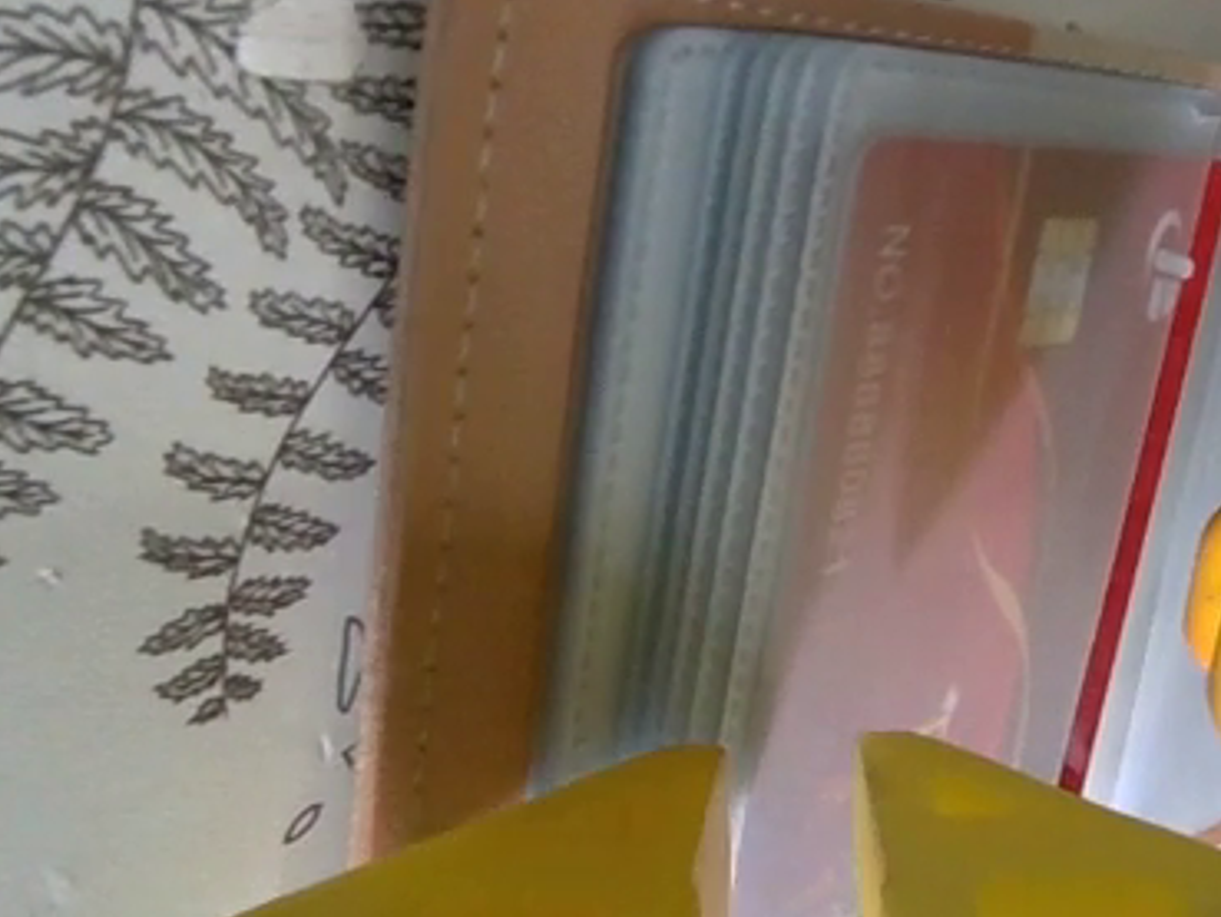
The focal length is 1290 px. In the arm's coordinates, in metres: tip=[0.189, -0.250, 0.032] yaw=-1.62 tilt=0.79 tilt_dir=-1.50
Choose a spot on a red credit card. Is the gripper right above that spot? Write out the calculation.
Red credit card: at (1004, 309)
Going straight down, the gripper lands at: (740, 765)
Error right in the picture ≈ 0.029 m
Error up in the picture ≈ 0.029 m
Picture right, in the arm's axes = (cos(yaw), sin(yaw)) = (cos(-1.62), sin(-1.62)) = (-0.049, -0.999)
Picture up, in the arm's axes = (-sin(yaw), cos(yaw)) = (0.999, -0.049)
Move = error right · picture right + error up · picture up = 0.029 · (-0.049, -0.999) + 0.029 · (0.999, -0.049) = (0.028, -0.030) m
Target = tip + move = (0.189, -0.250) + (0.028, -0.030) = (0.217, -0.280) m
Distance to move = √(0.028² + (-0.030)²) = 0.041 m
Lined up (within 0.02 m)? 0.041 ≥ 0.02, so no
